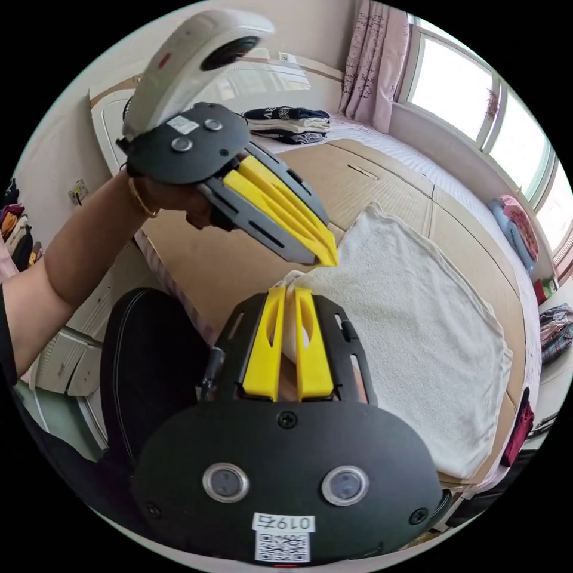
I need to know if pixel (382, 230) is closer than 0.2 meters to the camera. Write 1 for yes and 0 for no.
0
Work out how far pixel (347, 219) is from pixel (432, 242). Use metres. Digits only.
0.245
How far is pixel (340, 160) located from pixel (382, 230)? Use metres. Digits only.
0.470
